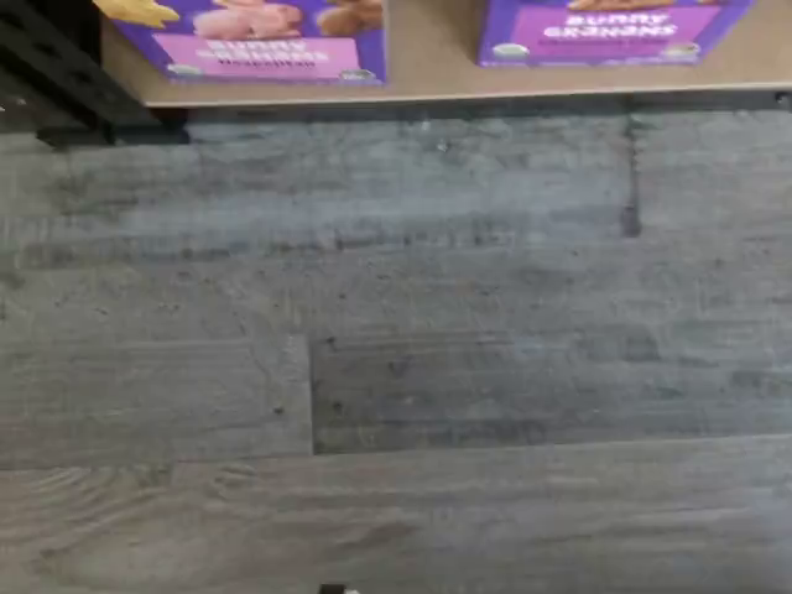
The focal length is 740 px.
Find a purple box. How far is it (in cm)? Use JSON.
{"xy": [526, 31], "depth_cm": 41.8}
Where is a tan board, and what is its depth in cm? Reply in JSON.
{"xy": [433, 31], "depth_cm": 47.5}
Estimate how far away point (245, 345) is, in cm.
53.5
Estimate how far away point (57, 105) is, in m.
0.467
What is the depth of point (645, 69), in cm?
46.9
